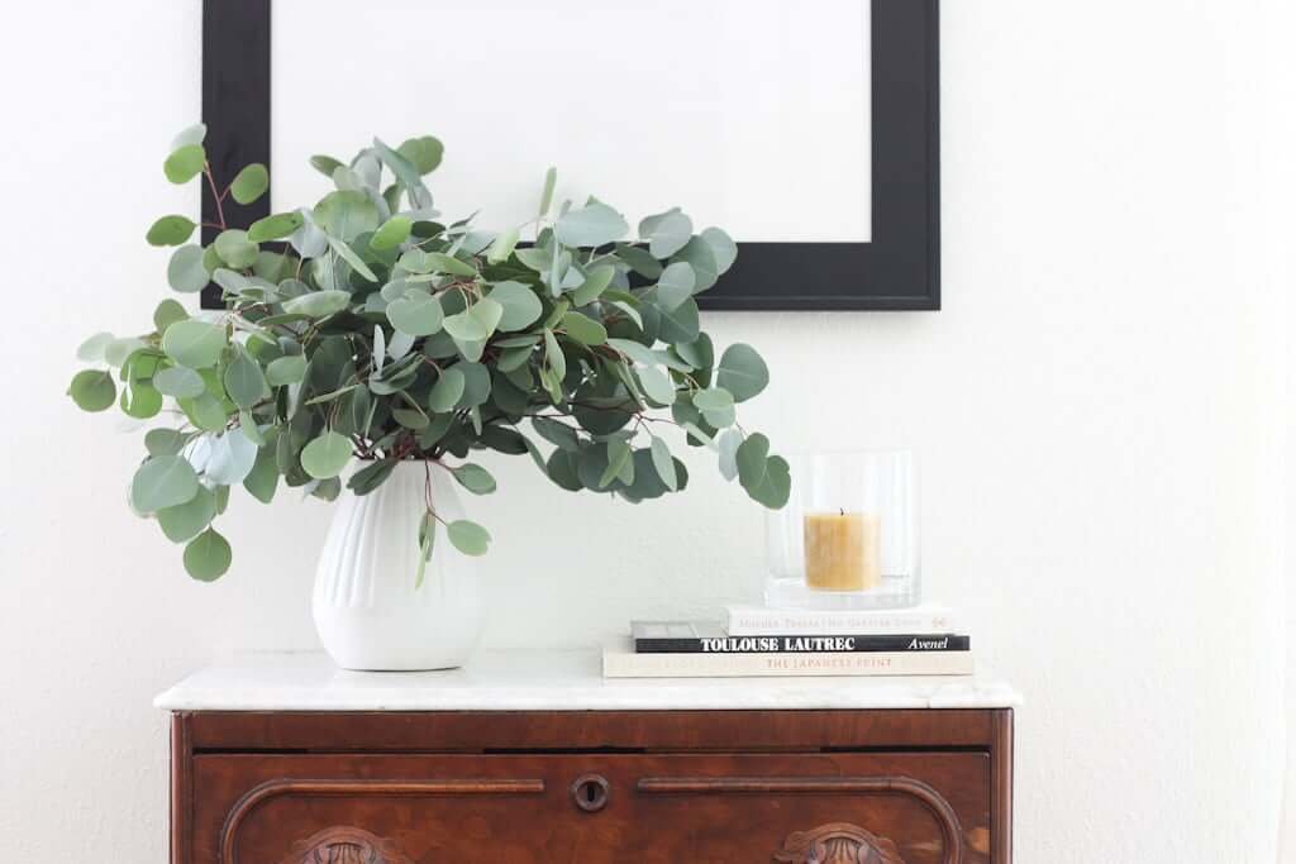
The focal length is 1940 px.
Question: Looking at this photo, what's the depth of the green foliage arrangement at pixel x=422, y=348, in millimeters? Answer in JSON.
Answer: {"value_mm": 1575}

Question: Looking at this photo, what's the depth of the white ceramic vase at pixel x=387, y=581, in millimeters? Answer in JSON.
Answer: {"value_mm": 1617}

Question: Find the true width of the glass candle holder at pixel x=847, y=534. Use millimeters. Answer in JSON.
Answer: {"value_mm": 131}

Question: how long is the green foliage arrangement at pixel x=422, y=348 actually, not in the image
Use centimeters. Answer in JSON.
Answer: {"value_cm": 54.2}

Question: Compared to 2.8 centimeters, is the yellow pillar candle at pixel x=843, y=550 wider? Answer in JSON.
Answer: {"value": true}

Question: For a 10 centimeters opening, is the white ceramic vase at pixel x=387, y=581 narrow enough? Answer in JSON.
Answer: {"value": false}

